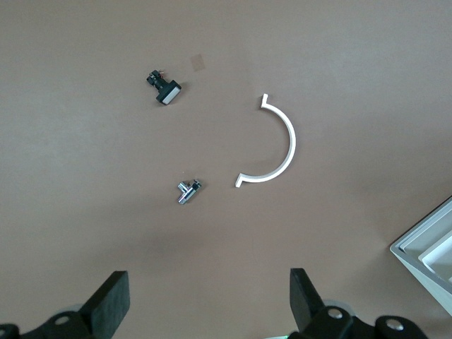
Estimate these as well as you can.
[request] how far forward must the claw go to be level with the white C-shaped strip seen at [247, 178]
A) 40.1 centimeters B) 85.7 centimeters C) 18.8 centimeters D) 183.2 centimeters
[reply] A) 40.1 centimeters
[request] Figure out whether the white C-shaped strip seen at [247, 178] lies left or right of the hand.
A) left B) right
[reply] B) right
